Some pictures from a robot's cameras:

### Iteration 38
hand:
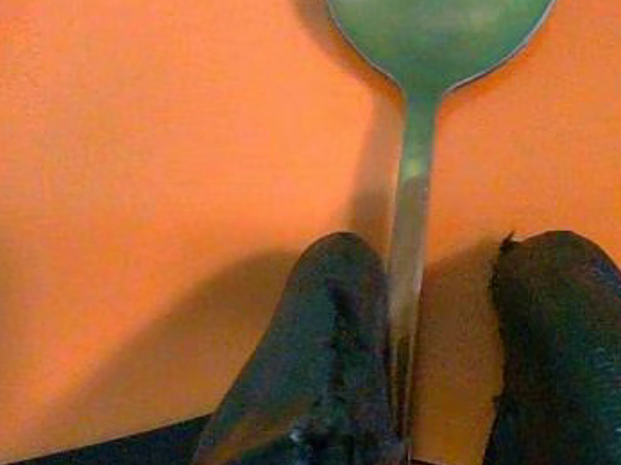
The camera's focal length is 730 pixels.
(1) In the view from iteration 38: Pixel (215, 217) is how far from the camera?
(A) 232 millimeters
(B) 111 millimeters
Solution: (B) 111 millimeters
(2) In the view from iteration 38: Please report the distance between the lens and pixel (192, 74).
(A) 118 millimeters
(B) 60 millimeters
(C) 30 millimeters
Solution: (A) 118 millimeters

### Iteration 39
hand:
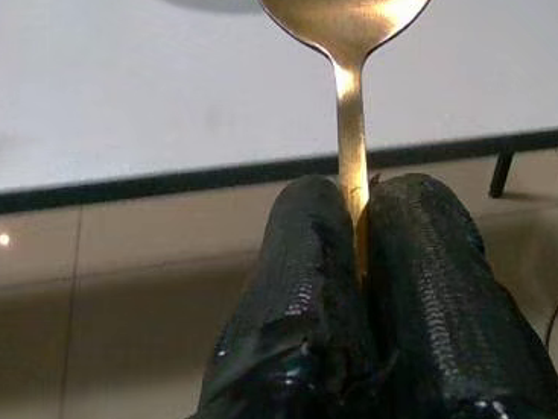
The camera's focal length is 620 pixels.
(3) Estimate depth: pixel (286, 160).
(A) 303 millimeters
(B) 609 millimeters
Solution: (A) 303 millimeters

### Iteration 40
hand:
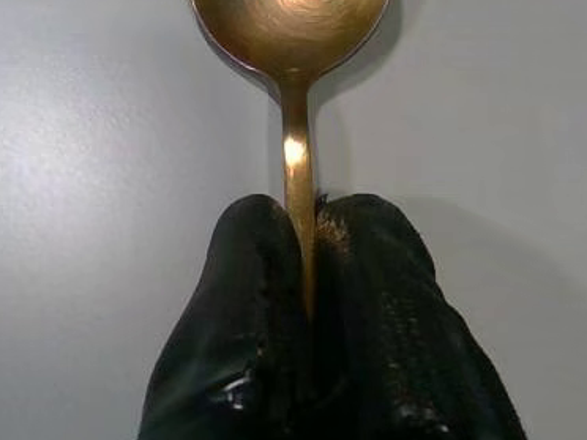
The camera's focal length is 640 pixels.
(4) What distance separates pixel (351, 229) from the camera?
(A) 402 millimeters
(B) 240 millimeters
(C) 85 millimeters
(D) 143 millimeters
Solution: (C) 85 millimeters
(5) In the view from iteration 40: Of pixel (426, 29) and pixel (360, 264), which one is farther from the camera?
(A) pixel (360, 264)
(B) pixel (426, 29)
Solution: (B) pixel (426, 29)
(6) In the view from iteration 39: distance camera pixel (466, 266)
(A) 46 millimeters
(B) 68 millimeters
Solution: (B) 68 millimeters
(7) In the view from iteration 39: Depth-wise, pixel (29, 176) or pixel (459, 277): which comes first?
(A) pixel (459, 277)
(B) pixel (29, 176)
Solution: (A) pixel (459, 277)
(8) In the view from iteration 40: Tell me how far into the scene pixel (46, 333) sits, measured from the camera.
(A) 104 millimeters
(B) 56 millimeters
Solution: (A) 104 millimeters
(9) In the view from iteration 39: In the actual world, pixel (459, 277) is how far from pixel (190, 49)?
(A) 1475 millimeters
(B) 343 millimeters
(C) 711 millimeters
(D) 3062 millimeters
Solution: (B) 343 millimeters
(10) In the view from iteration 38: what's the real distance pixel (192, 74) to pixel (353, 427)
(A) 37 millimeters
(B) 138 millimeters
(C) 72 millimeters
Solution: (C) 72 millimeters
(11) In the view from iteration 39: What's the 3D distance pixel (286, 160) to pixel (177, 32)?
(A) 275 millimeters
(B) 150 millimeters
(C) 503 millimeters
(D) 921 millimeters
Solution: (B) 150 millimeters
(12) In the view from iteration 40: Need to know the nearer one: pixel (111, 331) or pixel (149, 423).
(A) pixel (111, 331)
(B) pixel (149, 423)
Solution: (B) pixel (149, 423)
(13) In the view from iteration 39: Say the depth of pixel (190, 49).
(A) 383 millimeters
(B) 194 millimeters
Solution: (A) 383 millimeters
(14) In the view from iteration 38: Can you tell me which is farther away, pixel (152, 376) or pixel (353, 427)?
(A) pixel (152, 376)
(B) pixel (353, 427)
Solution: (A) pixel (152, 376)
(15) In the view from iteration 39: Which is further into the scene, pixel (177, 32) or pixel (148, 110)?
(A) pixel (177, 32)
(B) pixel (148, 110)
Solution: (A) pixel (177, 32)
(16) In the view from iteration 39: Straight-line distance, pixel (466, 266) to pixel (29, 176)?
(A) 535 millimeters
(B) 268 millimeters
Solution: (B) 268 millimeters
